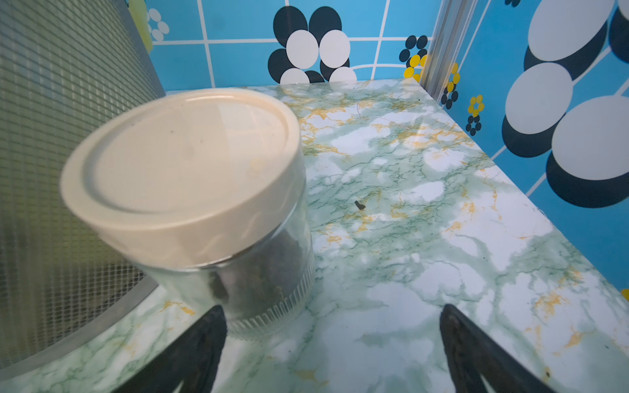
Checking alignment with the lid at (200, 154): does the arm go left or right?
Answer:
left
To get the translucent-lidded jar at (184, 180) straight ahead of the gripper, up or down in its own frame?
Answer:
up
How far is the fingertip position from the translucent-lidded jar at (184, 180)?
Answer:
approximately 7.6 centimetres
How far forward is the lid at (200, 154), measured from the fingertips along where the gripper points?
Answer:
approximately 1.8 centimetres
